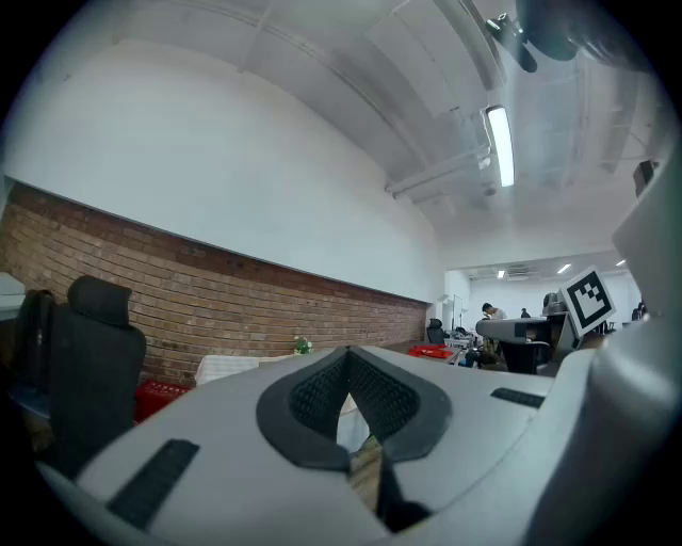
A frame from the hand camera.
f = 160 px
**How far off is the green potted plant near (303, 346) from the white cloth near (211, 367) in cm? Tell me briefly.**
Straight line: 62.5 cm.

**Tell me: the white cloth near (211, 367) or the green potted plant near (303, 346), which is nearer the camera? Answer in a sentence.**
The closer one is the white cloth.

